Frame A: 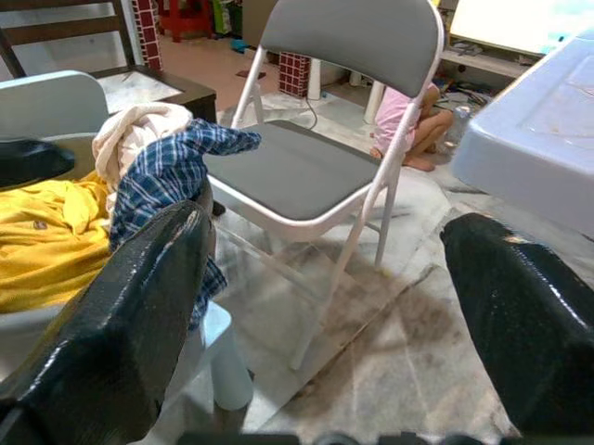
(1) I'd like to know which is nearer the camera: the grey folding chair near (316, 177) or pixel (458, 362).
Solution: the grey folding chair near (316, 177)
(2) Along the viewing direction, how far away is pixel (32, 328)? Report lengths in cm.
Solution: 30.6 cm
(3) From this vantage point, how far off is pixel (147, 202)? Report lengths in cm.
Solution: 33.9 cm
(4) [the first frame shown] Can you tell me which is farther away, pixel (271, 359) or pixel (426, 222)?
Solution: pixel (426, 222)
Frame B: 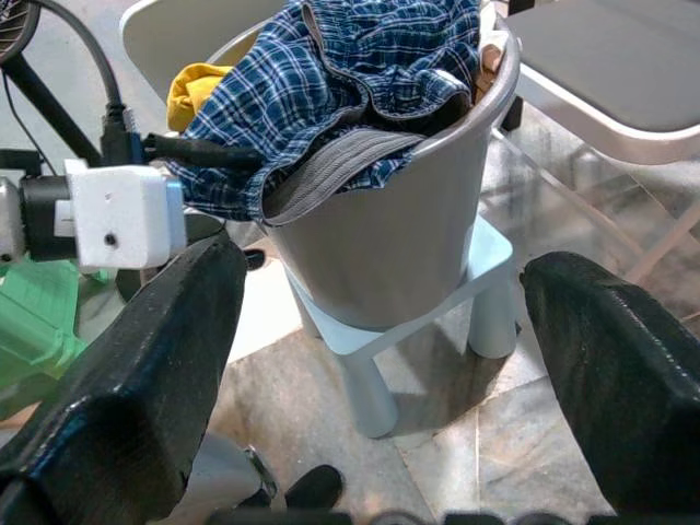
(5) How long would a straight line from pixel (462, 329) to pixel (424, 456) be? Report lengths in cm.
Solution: 24.4 cm
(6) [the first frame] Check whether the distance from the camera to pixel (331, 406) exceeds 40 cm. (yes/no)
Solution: yes
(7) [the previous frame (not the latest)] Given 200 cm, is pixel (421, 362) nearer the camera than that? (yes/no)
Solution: yes
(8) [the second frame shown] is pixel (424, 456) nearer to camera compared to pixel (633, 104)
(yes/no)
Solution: no
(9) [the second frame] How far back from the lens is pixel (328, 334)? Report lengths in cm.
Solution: 58.8 cm
